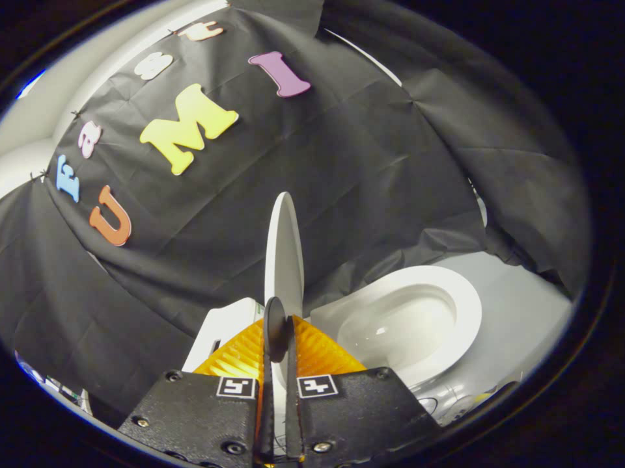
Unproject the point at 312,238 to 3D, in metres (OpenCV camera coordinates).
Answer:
(0.002, 0.024, 1.063)

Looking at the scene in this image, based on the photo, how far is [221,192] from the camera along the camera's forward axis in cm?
84.9

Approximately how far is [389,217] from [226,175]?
33.10 inches

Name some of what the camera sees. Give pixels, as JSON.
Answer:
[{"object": "toilet lid", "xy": [285, 250]}]

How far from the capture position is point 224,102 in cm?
66.0

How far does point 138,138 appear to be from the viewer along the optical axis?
610 millimetres

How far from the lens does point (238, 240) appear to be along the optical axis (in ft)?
3.204

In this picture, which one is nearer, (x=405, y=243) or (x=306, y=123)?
(x=306, y=123)

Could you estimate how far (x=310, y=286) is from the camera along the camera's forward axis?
3.883 ft

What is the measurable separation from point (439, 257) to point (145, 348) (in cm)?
197.4

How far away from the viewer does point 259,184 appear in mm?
876

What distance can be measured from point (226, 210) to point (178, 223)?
26.1 cm

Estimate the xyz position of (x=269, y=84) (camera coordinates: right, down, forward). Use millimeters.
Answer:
(-149, -750, 668)

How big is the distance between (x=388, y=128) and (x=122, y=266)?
5.509ft

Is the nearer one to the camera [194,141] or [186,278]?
[194,141]

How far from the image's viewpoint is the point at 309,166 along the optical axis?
89.4 cm

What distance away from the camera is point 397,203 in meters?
1.021
